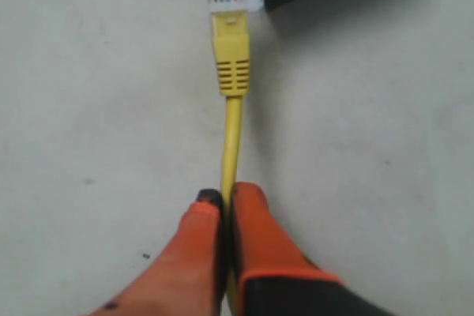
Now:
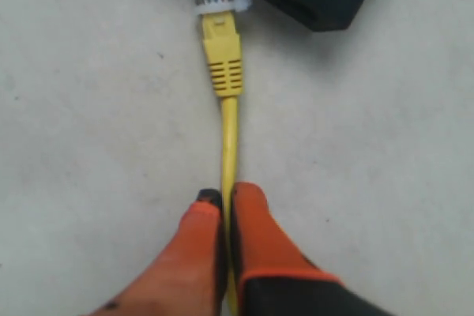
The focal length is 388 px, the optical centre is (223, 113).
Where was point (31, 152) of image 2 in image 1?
[115, 89]
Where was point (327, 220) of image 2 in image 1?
[384, 159]
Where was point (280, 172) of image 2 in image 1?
[330, 109]
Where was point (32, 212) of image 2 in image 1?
[117, 139]
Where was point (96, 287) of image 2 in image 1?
[167, 207]
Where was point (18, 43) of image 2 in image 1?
[103, 2]
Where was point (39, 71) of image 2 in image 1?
[119, 23]
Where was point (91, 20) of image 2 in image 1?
out of view
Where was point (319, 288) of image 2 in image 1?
on the gripper
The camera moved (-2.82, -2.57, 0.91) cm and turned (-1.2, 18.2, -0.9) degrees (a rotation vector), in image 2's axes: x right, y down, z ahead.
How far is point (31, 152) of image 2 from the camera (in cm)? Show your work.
Match in image 1: (115, 89)
Lens distortion: small
Corrected for the turn = (115, 89) rotated by (1.2, -18.2, 0.9) degrees = (-36, 73)
Parallax in y = 73 - 152 = -79 px
Pixels from centre = 73 - 113 = -40 px
Depth = (focal length · move down - pixels from centre · move ahead) / parallax = (388 · (-2.57) - (-40) · 0.91) / (-79) = (-997.16 - (-36.4)) / (-79) = -960.76 / (-79) = 12.2 cm
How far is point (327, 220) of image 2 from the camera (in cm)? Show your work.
Match in image 1: (384, 159)
Lens distortion: small
Corrected for the turn = (384, 159) rotated by (1.2, -18.2, 0.9) degrees = (252, 149)
Parallax in x = 252 - 327 = -75 px
Pixels from centre = 252 - 223 = 29 px
Depth = (focal length · move right - pixels from centre · move ahead) / parallax = (388 · (-2.82) - 29 · 0.91) / (-75) = (-1094.16 - 26.39) / (-75) = -1120.55 / (-75) = 14.9 cm
